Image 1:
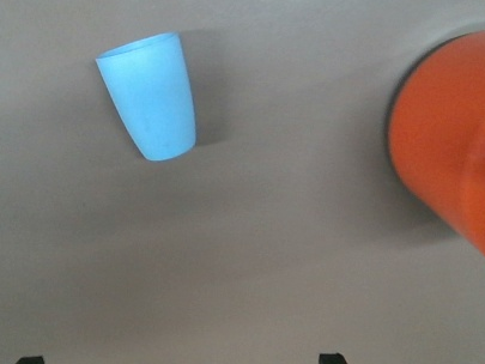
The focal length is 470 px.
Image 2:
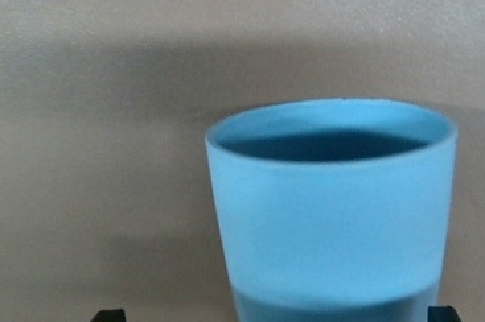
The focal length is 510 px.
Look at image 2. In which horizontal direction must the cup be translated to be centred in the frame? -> left
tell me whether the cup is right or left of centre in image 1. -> left
